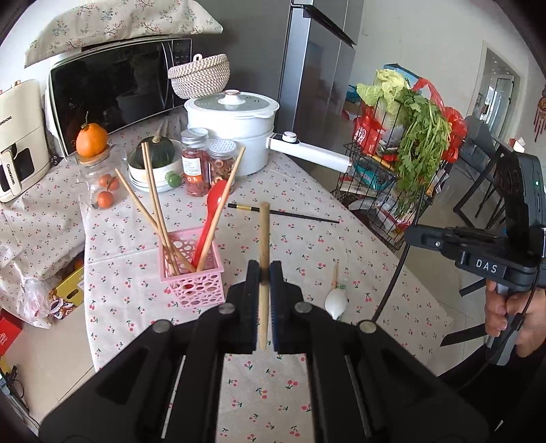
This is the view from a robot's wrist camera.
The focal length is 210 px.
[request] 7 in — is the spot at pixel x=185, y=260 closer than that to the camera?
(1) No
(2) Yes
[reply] 1
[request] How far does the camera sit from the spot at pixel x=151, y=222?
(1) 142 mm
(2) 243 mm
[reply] 2
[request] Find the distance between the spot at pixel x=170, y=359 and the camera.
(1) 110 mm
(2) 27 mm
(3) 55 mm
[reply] 3
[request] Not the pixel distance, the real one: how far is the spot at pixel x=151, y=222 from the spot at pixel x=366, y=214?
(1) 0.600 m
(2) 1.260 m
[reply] 1
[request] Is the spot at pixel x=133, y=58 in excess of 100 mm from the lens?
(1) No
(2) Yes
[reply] 2
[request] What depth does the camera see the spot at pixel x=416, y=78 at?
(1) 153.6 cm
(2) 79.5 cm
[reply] 2
